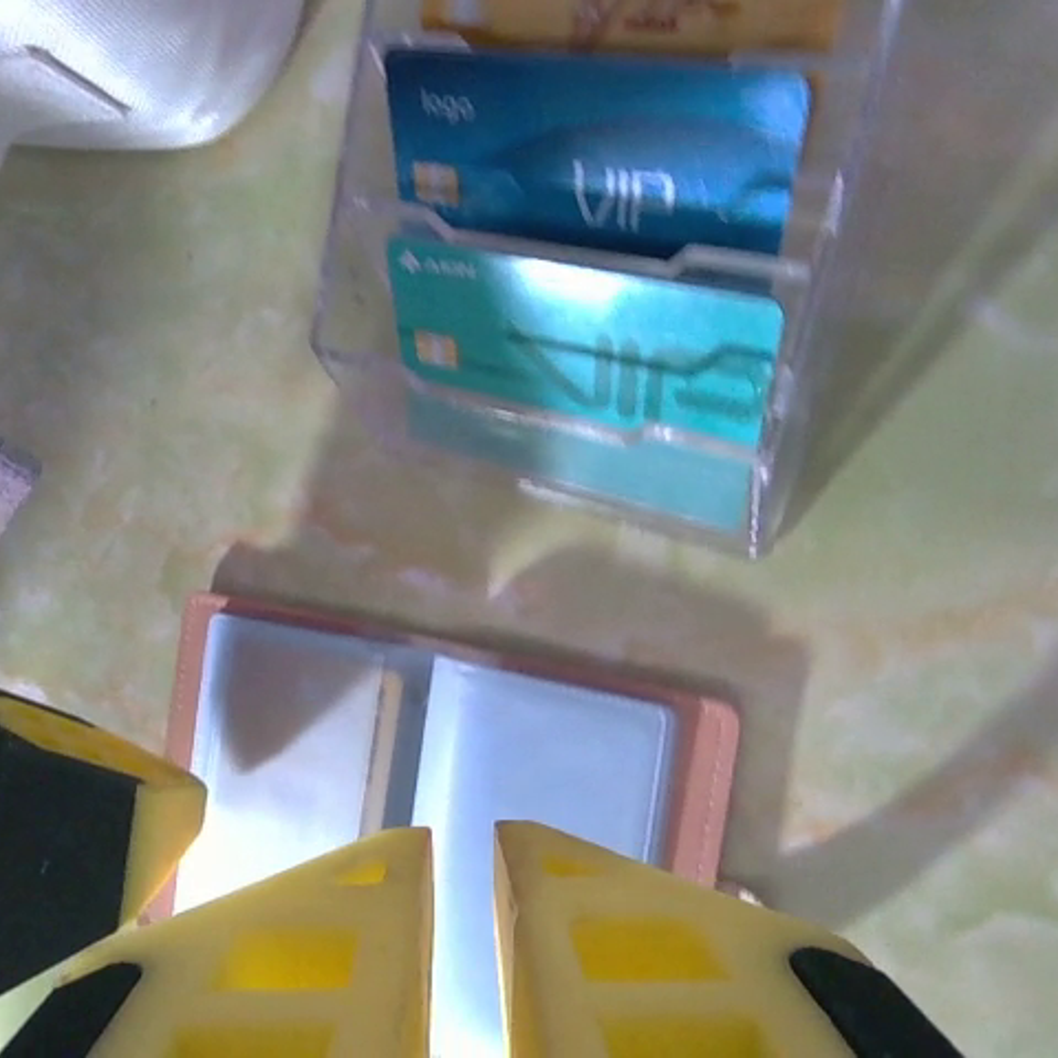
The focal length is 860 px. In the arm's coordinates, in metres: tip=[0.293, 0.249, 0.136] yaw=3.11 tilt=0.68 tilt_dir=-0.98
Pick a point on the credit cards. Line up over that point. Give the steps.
Credit cards: at (591, 331)
Where the gripper would land: (671, 733)
Offset right in the image ≈ -0.007 m
Offset up in the image ≈ 0.085 m
Image right, in the arm's axes = (cos(yaw), sin(yaw)) = (cos(3.11), sin(3.11)) = (-1.000, 0.032)
Image up, in the arm's axes = (-sin(yaw), cos(yaw)) = (-0.032, -1.000)
Move = offset right × image right + offset up × image up = -0.007 × (-1.000, 0.032) + 0.085 × (-0.032, -1.000) = (0.004, -0.085) m
Goal = tip + move = (0.293, 0.249) + (0.004, -0.085) = (0.297, 0.164) m
Distance to move = √(0.004² + (-0.085)²) = 0.085 m
Already lined up (within 0.02 m)? 0.085 ≥ 0.02, so no
